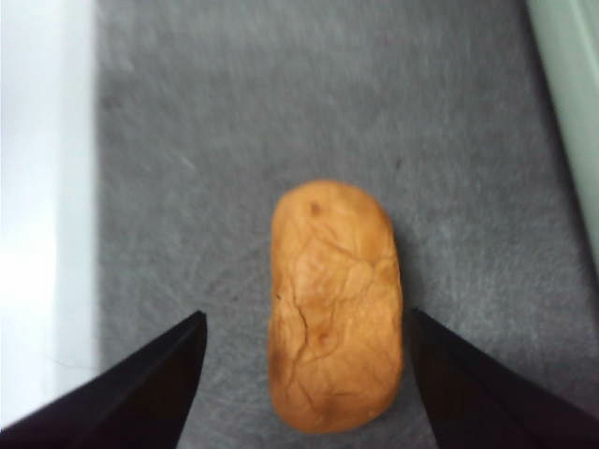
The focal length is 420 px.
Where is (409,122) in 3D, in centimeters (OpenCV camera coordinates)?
(5.1, -5.0, 20.9)

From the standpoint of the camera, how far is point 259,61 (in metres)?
0.216

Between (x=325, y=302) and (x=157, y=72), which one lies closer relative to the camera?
(x=325, y=302)

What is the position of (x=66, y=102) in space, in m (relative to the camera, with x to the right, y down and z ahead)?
(-0.117, -0.059, 0.207)

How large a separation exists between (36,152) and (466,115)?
20.9 centimetres

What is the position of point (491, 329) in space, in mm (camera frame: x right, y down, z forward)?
(81, 47, 186)

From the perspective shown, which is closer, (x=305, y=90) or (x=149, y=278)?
(x=149, y=278)

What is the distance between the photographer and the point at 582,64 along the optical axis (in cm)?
16.0

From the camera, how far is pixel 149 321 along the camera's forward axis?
0.184 m

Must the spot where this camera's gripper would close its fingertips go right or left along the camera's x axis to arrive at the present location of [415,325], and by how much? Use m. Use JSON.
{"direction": "right", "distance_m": 0.029}

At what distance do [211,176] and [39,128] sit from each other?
0.086 meters

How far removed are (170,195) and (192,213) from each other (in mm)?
14

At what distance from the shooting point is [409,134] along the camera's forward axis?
8.15 inches

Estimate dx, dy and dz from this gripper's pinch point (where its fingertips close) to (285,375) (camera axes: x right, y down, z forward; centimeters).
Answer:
(-0.8, 2.1, 1.7)

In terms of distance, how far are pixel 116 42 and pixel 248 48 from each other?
6.7 cm

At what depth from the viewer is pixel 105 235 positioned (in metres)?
0.193

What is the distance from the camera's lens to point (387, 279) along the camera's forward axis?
0.486 feet

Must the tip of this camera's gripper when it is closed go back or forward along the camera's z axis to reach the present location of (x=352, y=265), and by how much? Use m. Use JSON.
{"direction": "forward", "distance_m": 0.024}

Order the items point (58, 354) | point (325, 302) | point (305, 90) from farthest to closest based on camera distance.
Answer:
point (305, 90)
point (58, 354)
point (325, 302)

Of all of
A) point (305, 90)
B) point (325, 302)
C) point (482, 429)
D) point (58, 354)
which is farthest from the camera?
point (305, 90)

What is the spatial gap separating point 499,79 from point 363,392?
16.9cm

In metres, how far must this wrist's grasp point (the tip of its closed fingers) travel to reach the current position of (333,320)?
0.021

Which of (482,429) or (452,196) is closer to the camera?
(482,429)

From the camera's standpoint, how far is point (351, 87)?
213mm

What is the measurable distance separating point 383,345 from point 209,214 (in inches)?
3.95

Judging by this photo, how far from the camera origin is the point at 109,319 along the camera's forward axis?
0.605 ft

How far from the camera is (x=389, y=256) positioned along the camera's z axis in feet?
0.499
